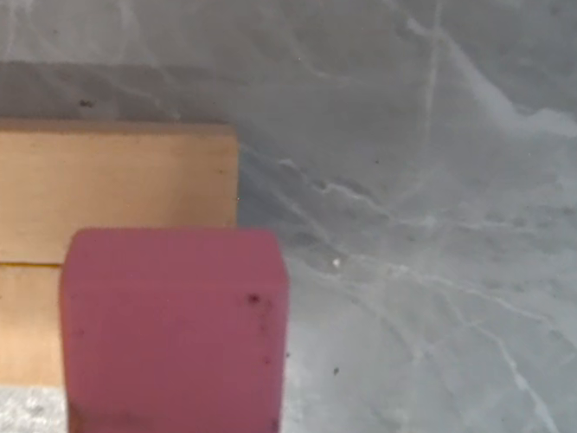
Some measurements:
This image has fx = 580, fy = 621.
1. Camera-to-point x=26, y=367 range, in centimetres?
11.4
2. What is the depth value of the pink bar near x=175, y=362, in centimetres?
7.5
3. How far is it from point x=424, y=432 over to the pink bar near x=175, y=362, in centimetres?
9.3
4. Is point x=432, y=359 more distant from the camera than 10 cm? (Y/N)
Y.
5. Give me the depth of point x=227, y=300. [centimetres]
7.4
